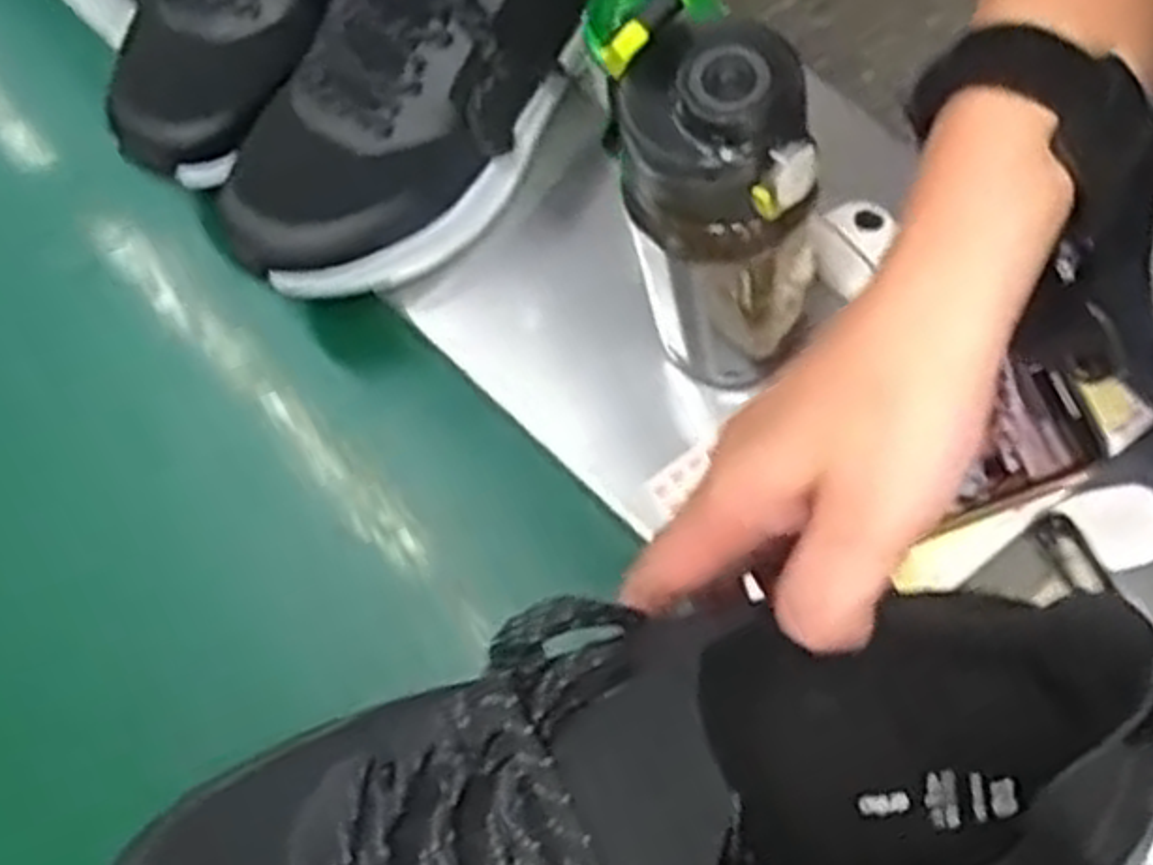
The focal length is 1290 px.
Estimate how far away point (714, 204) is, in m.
0.492
